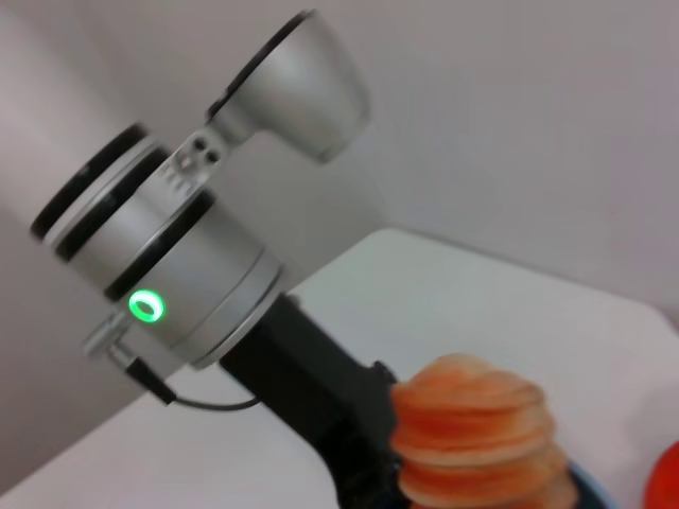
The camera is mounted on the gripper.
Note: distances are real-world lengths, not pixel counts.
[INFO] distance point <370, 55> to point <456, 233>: 21.0 cm
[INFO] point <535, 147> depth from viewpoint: 53.1 cm
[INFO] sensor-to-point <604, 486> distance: 40.1 cm
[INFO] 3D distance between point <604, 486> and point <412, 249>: 39.5 cm
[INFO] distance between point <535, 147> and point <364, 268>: 28.8 cm
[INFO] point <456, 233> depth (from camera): 70.5 cm
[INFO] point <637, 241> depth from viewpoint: 49.5 cm
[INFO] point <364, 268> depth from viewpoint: 76.3 cm
